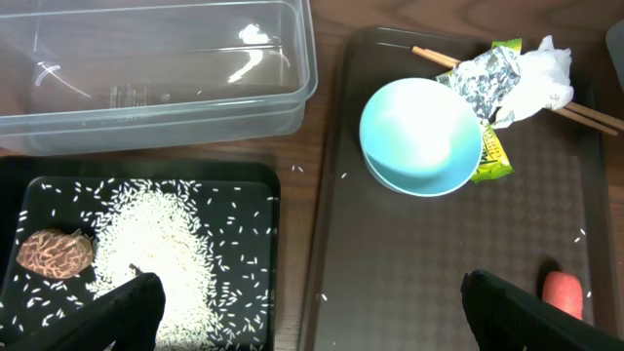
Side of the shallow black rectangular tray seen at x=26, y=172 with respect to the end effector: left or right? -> left
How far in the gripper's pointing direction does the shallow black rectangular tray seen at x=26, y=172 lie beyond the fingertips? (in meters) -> 0.210m
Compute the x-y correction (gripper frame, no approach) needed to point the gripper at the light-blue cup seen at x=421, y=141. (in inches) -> 4.6in to the right, 1.8in down
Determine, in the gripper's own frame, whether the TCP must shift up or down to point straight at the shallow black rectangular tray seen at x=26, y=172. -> down
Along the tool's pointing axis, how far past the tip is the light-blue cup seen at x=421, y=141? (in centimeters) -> 25.6cm
